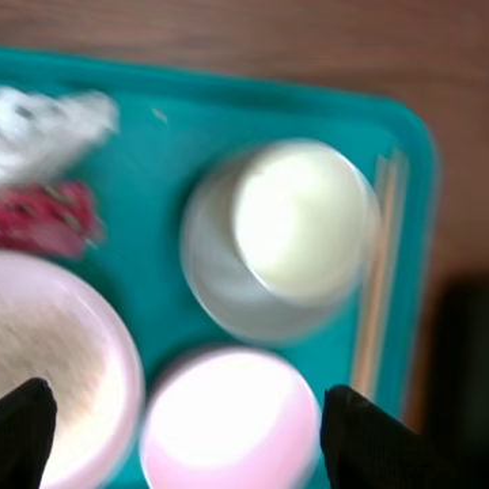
[INFO] approach-axis distance from the jaw tips to the red printed wrapper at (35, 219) (m): 0.166
[INFO] the red printed wrapper lateral offset from jaws (m; use signs: + is left): 0.089
